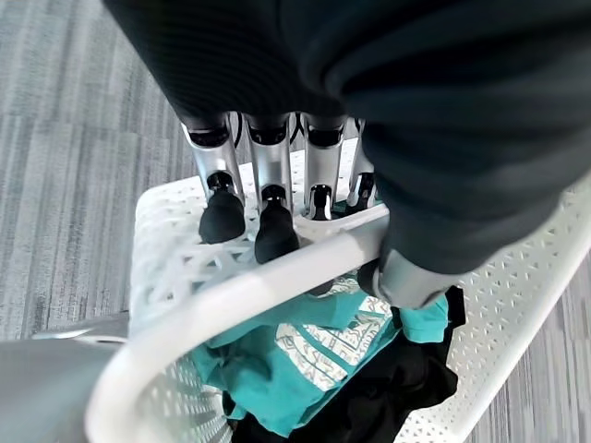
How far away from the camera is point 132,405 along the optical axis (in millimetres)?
88

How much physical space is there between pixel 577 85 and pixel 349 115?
0.04 meters

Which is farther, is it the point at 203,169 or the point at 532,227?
the point at 203,169

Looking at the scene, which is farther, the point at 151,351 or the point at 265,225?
the point at 265,225

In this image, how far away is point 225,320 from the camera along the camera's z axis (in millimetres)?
91

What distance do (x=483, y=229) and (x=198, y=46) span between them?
2.92 inches

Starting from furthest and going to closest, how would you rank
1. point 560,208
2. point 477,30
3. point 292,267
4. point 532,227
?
point 560,208 > point 292,267 > point 532,227 > point 477,30

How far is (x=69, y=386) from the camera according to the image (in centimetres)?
7.9

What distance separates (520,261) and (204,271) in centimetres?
22.2

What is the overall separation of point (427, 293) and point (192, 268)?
9.3 centimetres

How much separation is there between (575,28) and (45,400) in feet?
0.43

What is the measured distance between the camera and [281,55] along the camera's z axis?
0.06 m

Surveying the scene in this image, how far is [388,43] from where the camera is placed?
0.05 metres

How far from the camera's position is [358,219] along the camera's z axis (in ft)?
0.45

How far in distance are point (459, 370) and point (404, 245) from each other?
28.6 cm

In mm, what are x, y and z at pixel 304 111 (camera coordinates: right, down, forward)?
(1, -36, 83)

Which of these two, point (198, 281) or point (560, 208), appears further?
point (560, 208)

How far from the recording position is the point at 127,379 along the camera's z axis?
3.32 inches

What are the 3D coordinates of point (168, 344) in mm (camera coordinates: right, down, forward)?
(-41, 32, 88)

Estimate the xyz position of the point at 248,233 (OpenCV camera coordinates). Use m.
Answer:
(-0.027, -0.003, 0.147)

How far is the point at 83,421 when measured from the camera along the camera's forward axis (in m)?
0.07

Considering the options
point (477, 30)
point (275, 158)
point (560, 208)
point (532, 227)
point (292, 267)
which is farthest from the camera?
point (560, 208)

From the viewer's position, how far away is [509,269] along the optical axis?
223mm
